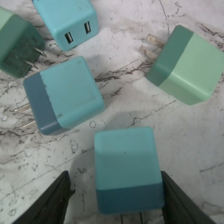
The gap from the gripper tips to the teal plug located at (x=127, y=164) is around 1.0 inches.
